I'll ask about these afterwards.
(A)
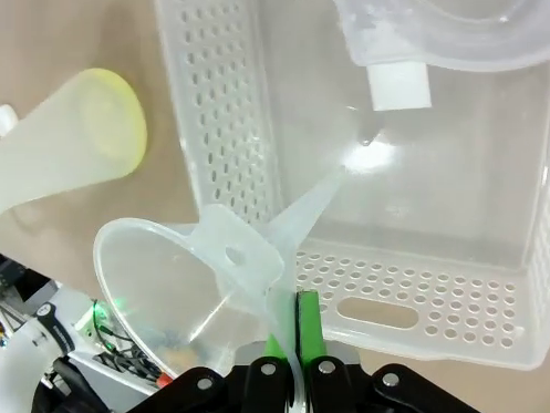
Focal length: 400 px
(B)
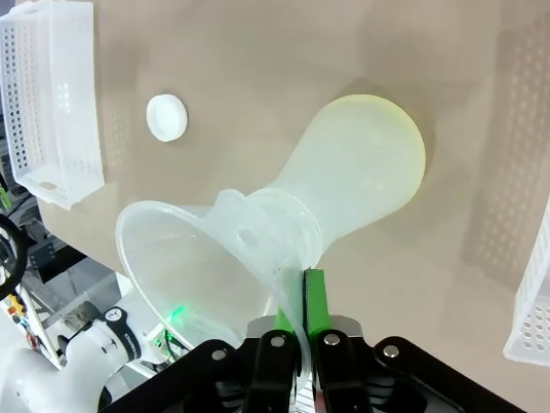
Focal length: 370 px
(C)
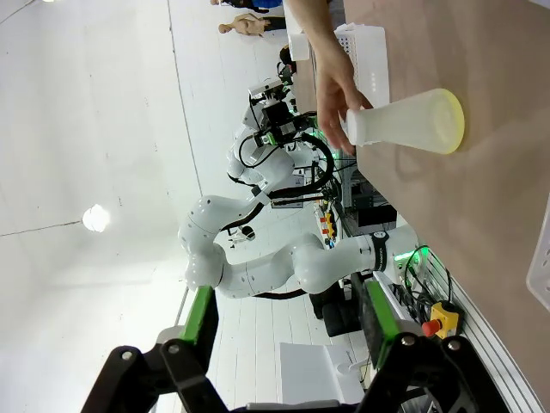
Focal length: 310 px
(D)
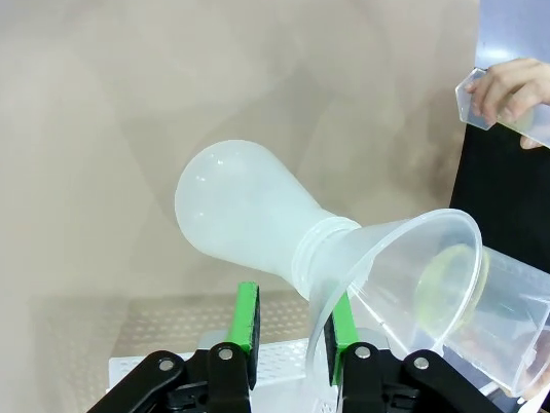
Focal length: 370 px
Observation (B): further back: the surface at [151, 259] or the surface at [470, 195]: The surface at [470, 195].
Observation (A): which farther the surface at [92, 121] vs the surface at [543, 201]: The surface at [92, 121].
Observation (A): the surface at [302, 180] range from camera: 0.291 m.
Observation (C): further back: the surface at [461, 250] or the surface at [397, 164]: The surface at [397, 164].
